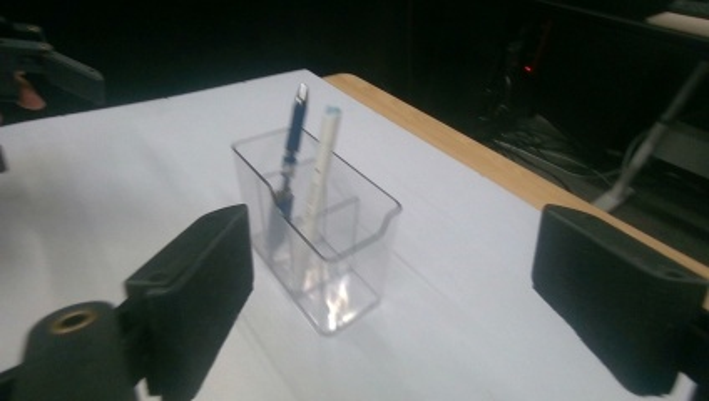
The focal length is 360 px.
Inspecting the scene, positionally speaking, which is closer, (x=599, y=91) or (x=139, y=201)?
(x=139, y=201)

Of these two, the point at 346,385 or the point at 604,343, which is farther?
the point at 346,385

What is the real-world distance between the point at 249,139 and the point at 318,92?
0.356m

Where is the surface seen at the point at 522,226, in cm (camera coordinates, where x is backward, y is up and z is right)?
(-38.6, -2.8, 17.9)

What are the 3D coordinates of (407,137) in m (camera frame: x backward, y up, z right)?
(-0.517, 0.089, 0.075)

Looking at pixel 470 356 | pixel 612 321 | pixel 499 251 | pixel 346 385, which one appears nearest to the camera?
pixel 612 321

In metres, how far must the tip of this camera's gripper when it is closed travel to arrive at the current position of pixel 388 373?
0.183

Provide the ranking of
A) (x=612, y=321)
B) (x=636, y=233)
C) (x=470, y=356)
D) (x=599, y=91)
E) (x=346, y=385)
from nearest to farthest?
(x=612, y=321)
(x=346, y=385)
(x=470, y=356)
(x=636, y=233)
(x=599, y=91)

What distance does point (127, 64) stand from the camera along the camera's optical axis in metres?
0.820

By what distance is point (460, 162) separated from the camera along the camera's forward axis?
47.4 centimetres

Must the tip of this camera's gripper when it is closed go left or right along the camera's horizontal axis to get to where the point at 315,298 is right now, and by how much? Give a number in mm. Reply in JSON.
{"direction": "left", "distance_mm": 36}

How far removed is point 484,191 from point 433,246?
122mm

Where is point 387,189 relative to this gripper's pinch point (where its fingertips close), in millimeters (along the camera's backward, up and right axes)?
(-306, 19, 29)

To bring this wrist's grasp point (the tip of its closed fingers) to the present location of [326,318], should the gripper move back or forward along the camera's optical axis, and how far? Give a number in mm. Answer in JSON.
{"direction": "forward", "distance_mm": 147}

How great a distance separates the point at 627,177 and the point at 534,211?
1.434 metres

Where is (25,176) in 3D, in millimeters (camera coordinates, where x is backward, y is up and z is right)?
(-386, 26, -351)

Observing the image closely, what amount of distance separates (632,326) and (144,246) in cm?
35.3

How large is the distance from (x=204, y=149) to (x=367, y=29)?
1179mm

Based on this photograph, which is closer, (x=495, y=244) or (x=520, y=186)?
(x=495, y=244)

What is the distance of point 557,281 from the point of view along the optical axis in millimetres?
86

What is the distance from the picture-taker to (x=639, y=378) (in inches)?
2.60

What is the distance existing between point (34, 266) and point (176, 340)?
13.22 inches

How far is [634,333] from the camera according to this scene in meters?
0.066

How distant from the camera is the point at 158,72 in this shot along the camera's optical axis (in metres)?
0.875

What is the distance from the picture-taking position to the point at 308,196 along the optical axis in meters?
0.280

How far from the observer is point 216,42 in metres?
0.969

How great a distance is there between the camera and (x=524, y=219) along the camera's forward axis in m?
0.395
